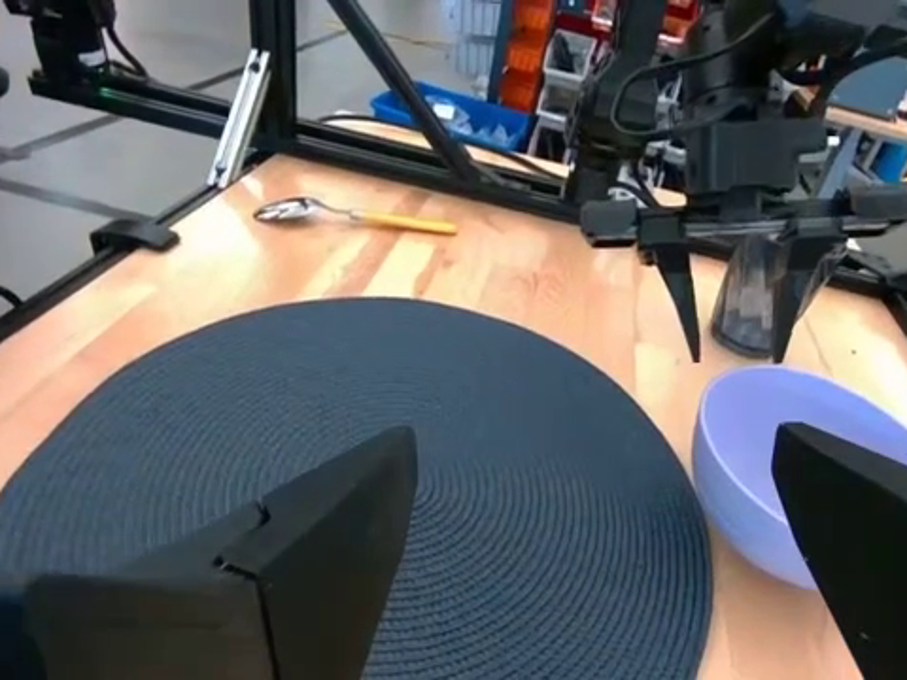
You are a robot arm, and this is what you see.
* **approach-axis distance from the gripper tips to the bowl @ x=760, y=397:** 271 millimetres
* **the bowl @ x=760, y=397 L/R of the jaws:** right
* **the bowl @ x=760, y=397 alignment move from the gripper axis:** right 139 millimetres; down 119 millimetres
